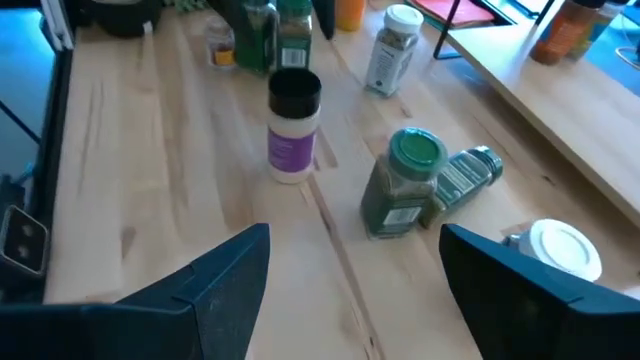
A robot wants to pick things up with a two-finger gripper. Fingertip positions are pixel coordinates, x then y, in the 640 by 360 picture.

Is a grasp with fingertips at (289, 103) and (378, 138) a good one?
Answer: No

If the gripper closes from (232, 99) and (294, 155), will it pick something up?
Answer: No

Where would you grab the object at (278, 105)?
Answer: [[256, 109], [330, 115]]

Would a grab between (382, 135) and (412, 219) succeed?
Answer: Yes

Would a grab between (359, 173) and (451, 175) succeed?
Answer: Yes

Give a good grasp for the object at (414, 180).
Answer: [[368, 174], [442, 173]]

